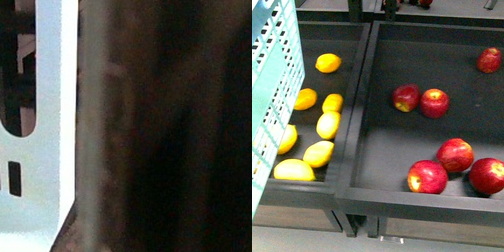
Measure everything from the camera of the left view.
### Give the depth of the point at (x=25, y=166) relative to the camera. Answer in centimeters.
28.7 cm

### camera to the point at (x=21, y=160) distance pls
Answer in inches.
11.3 in

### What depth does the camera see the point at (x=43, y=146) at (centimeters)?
27.5 cm

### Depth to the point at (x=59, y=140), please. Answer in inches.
10.4 in

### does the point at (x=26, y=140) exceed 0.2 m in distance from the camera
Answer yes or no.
yes

